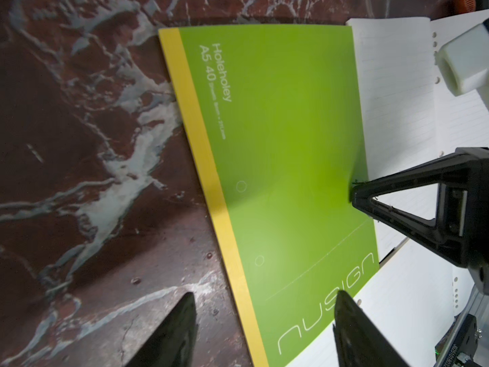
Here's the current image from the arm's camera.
Assuming the lens faces south, is the notebook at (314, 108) east or west of the page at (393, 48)?
east
Reading the image line by line, starting at the top like a page of text, which of the page or the notebook comes earlier?
the page
Explaining to a person looking back at the camera: is the page on their right or left relative to the notebook?
left
With a dark bar growing down from the image's top, would the page stay uncovered longer than the notebook?
no
